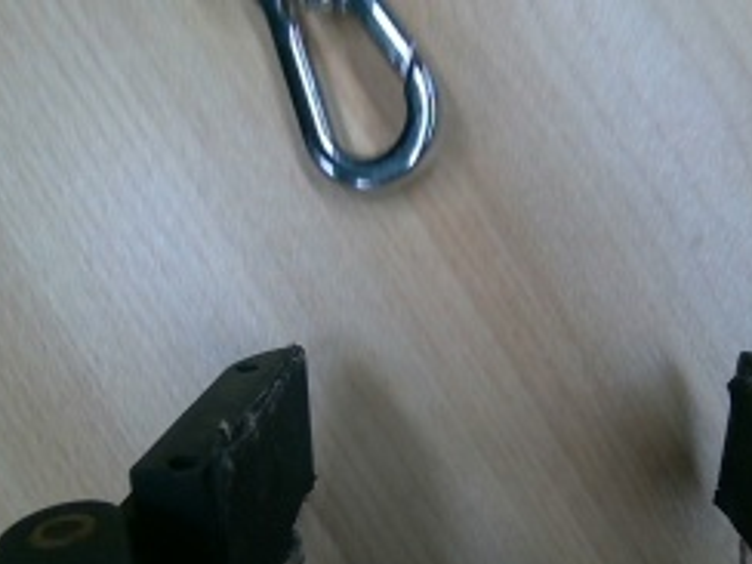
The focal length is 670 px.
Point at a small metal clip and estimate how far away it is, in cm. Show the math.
Pixel: (365, 174)
Edges: (295, 102), (421, 62)
Size in pixels = √((421 − 295)² + (102 − 62)²) = 132 px
Real size ≈ 2.2 cm
Depth = focal length × real size ÷ size in pixels = 670 × 2.2 ÷ 132 = 11.2 cm
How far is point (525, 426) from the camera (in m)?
0.114
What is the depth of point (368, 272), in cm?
11.3
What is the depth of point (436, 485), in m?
0.113
